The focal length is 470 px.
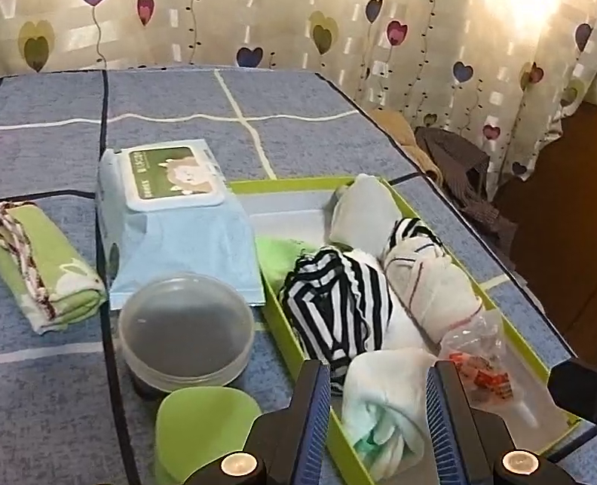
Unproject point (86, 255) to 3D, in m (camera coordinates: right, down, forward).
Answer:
(-0.160, 0.008, 0.322)

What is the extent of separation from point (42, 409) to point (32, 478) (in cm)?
4.3

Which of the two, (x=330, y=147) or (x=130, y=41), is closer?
(x=330, y=147)

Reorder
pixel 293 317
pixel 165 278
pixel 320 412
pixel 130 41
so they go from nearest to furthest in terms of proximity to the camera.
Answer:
1. pixel 320 412
2. pixel 165 278
3. pixel 293 317
4. pixel 130 41

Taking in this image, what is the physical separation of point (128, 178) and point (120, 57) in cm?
42.7

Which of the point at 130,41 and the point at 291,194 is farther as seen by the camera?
the point at 130,41

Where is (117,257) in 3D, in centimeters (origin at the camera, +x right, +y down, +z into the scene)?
(-11.7, 0.9, 28.2)

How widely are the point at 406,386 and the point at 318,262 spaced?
10.0 cm

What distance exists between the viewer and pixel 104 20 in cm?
57.0

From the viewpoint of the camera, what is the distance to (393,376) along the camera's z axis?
23.0 cm

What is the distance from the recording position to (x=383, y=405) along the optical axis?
0.220m

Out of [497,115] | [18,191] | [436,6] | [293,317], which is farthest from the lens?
[497,115]

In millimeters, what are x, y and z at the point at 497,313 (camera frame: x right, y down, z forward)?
(135, 49, 294)

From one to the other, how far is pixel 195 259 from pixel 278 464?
0.204 meters

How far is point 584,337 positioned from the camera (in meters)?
0.977

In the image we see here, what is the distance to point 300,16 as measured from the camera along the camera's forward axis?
2.384ft

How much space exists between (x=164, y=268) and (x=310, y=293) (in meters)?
0.091

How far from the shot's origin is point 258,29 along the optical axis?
0.701 meters

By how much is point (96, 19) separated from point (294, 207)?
437 mm

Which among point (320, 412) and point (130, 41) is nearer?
point (320, 412)

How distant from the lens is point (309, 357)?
273 mm

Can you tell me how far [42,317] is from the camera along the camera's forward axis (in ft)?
0.820

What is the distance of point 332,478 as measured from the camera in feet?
0.752
